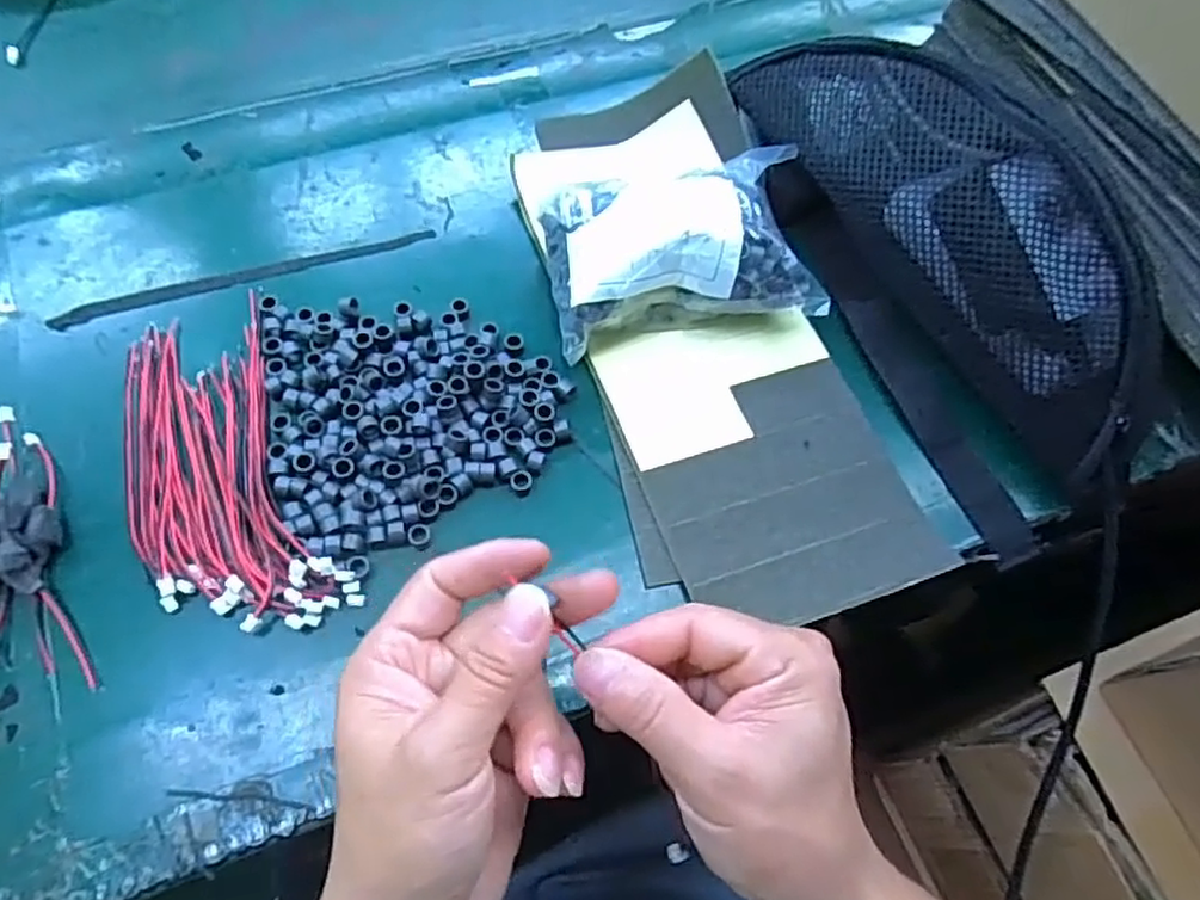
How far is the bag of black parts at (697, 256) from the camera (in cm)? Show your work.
Opposite edges: (561, 349), (828, 295)
Real size ≈ 14.2 cm
Size in the image = √((828 − 561)² + (349 − 295)²) = 272 px
Focal length ≈ 790 px
Depth = focal length × real size ÷ size in the image = 790 × 14.2 ÷ 272 = 41.2 cm
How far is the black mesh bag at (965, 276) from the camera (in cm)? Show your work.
Opposite edges: (848, 36), (1098, 499)
Real size ≈ 26.5 cm
Size in the image = √((1098 − 848)² + (499 − 36)²) = 526 px
Depth = focal length × real size ÷ size in the image = 790 × 26.5 ÷ 526 = 39.8 cm
